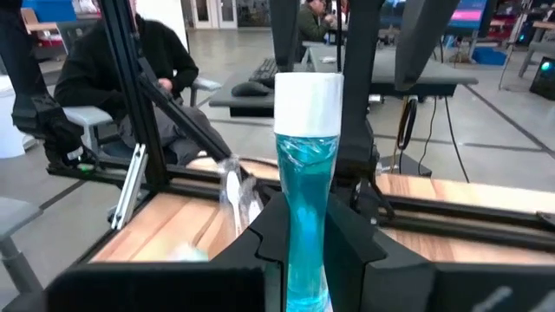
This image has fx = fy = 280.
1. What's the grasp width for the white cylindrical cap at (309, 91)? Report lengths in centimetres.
2.1 centimetres
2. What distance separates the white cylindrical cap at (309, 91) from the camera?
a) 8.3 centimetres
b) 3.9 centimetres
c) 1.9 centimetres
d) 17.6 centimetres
a
